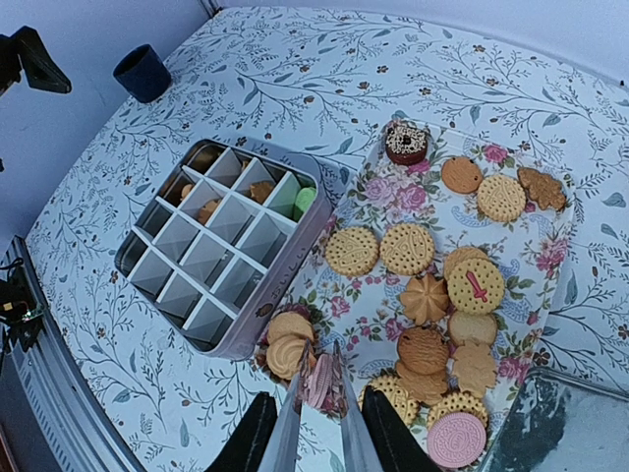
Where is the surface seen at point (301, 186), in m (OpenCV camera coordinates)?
(-0.014, -0.046, 0.326)

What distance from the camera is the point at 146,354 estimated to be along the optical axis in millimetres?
327

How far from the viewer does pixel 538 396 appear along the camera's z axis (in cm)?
20.5

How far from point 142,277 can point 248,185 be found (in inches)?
5.80

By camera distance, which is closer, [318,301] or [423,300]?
[423,300]

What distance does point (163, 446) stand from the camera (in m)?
0.28

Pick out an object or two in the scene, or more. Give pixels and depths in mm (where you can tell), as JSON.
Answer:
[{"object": "floral tray", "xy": [398, 197], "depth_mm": 318}, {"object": "pink cookie", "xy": [321, 382]}, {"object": "metal tin", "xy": [296, 260], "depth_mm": 293}, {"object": "chocolate donut", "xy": [403, 141], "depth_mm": 325}]

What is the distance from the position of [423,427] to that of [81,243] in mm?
526

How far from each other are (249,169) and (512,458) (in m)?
0.35

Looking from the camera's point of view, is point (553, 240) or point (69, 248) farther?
point (69, 248)

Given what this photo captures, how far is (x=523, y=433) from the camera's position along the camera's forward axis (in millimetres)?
197

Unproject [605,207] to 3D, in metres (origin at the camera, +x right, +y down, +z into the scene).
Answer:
(0.291, -0.026, 0.247)

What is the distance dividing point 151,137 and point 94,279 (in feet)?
0.81

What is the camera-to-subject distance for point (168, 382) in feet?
1.00

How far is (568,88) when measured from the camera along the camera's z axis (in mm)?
314

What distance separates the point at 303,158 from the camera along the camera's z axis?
376 millimetres

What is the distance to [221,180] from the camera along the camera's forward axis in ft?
1.17

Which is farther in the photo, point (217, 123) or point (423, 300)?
point (217, 123)
